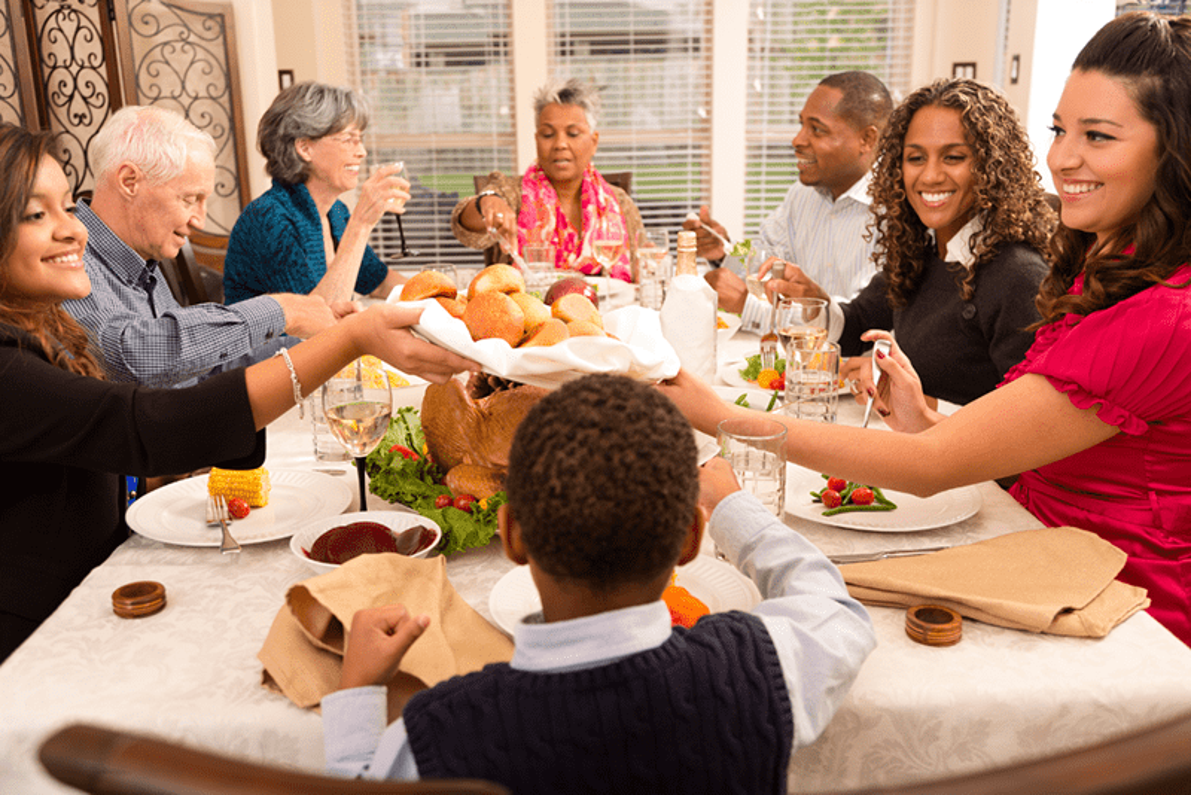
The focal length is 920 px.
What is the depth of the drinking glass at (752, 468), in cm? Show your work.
Endpoints: (778, 422), (778, 518)
Actual size: about 12.5 cm
Apparent size = 518 - 422 = 96 px
Distance = focal length * actual size / apparent size = 920 * 12.5 / 96 = 119.8 cm
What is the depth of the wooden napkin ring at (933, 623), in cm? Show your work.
Endpoints: (905, 625), (962, 625)
Actual size: about 6.1 cm
Apparent size = 962 - 905 = 57 px
Distance = focal length * actual size / apparent size = 920 * 6.1 / 57 = 98.5 cm
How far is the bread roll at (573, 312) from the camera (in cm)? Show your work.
Endpoints: (551, 305), (600, 316)
Actual size: about 7.6 cm
Apparent size = sqrt((600 - 551)^2 + (316 - 305)^2) = 50 px
Distance = focal length * actual size / apparent size = 920 * 7.6 / 50 = 139.8 cm
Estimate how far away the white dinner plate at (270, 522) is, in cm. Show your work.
Endpoints: (126, 518), (352, 498)
Actual size: about 33.4 cm
Apparent size = sqrt((352 - 126)^2 + (518 - 498)^2) = 227 px
Distance = focal length * actual size / apparent size = 920 * 33.4 / 227 = 135.4 cm
